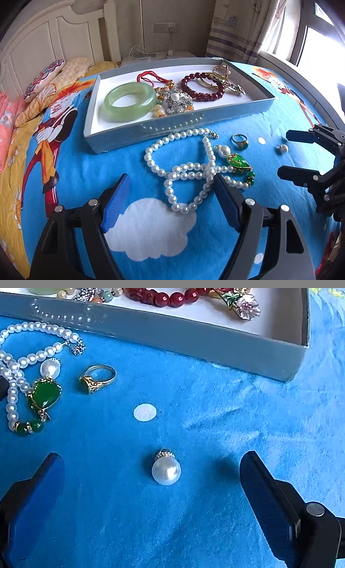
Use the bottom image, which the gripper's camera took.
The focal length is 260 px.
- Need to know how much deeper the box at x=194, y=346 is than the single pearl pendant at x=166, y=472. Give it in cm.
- Approx. 3.6 cm.
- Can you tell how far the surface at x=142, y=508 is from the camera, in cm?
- Approx. 12.1 cm.
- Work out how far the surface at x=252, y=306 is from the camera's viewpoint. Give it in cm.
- Approx. 17.1 cm.
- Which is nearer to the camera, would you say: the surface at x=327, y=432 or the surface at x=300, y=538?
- The surface at x=300, y=538.
